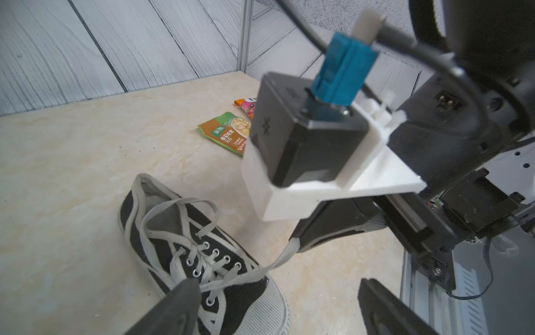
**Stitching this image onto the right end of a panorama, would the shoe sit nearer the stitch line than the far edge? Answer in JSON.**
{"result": "yes"}

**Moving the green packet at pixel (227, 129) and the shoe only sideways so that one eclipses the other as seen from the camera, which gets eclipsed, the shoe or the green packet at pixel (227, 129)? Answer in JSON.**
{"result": "the green packet"}

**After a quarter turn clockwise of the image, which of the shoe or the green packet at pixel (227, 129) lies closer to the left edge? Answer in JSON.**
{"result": "the shoe"}

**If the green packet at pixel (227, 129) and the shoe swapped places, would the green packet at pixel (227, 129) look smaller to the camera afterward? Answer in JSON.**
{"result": "no"}

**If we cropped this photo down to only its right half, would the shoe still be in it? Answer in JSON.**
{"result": "no"}

